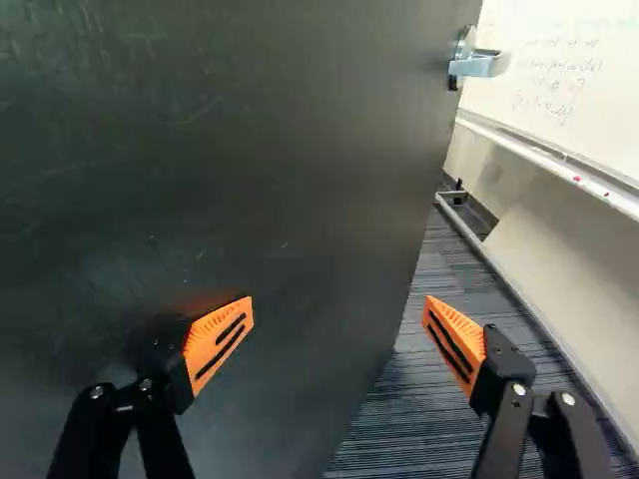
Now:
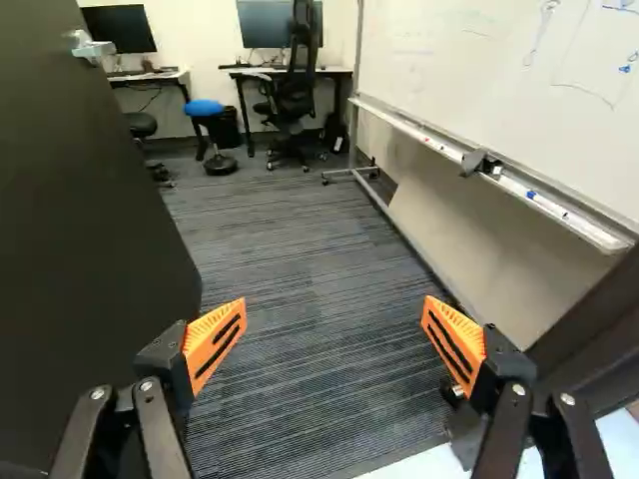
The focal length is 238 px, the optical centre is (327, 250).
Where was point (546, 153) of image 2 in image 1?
out of view
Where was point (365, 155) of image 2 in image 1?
[449, 175]
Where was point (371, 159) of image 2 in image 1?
[457, 181]
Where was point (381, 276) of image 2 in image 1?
hidden
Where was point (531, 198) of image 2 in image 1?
out of view
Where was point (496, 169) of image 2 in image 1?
out of view
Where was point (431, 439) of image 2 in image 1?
out of view
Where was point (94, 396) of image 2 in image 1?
on the gripper
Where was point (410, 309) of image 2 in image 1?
hidden
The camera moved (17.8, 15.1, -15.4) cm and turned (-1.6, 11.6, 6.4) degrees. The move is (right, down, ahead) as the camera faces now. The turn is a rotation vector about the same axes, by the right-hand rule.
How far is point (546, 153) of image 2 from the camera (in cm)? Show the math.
Match in image 1: out of view, so can't triangulate
Estimated depth ≈ 65.3 cm
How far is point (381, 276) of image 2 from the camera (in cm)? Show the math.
Match in image 1: hidden, so can't triangulate
Estimated depth ≈ 135.0 cm
